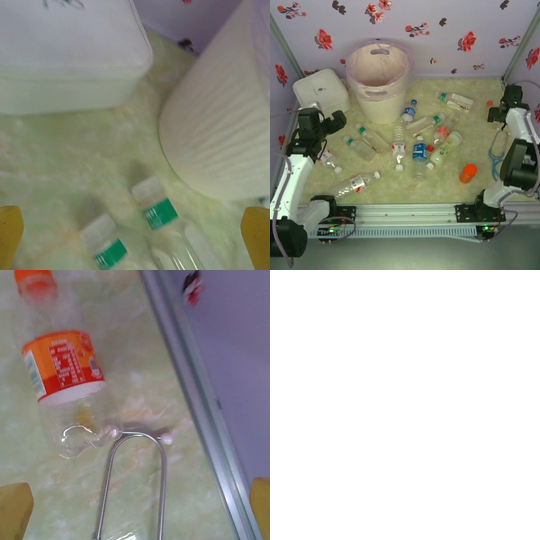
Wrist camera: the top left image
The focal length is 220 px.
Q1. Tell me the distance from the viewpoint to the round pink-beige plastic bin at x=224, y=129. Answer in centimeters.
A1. 23.2 cm

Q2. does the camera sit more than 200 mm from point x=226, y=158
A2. yes

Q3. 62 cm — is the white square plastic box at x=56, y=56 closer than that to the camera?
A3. yes

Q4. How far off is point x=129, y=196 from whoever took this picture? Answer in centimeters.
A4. 31.3 cm

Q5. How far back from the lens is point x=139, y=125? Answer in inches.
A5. 14.5 in

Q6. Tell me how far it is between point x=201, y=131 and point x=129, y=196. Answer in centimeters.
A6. 13.5 cm

